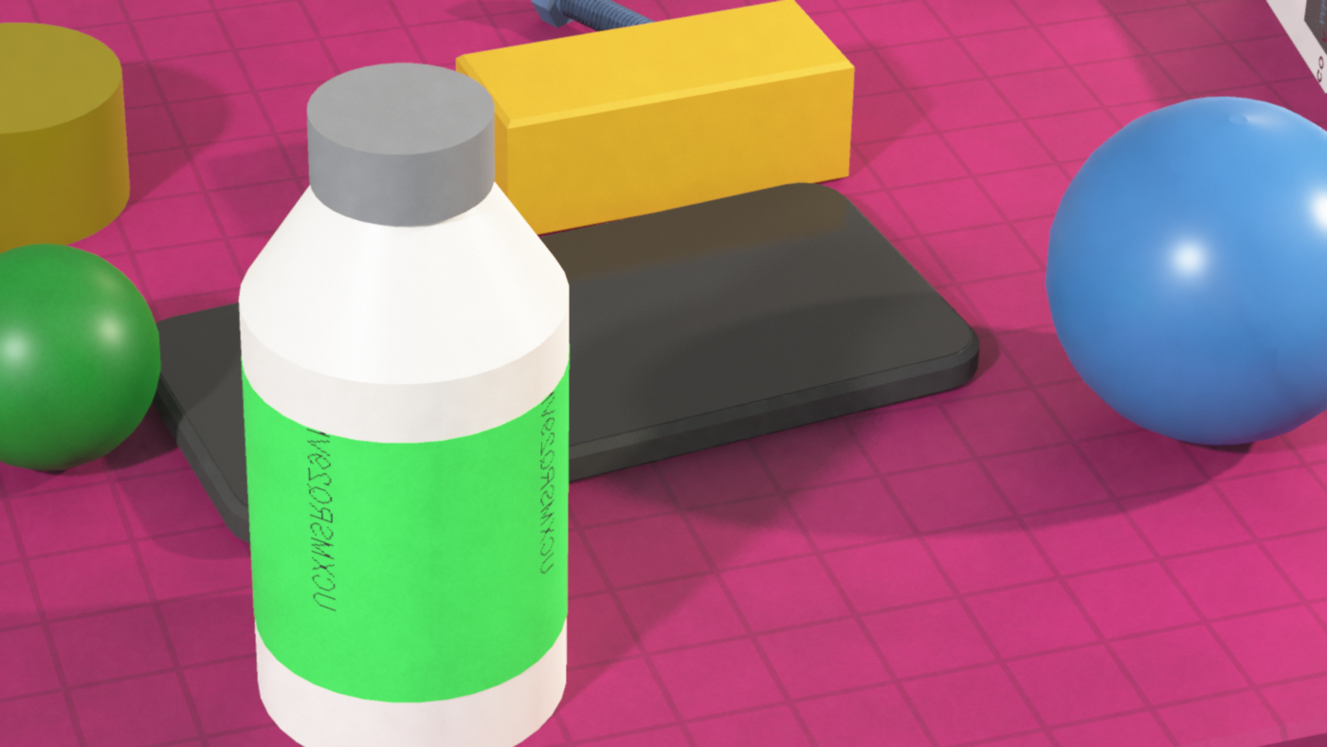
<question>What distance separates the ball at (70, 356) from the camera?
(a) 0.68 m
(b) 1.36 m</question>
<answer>a</answer>
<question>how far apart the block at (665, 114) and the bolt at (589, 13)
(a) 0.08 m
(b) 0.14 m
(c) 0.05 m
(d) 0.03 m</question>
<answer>a</answer>
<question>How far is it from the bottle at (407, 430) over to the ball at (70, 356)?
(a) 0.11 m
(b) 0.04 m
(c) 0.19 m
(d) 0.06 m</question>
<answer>a</answer>
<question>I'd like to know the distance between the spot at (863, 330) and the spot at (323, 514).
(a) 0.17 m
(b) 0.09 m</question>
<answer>a</answer>
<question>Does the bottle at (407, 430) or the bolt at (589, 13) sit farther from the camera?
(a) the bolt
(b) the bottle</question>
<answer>a</answer>
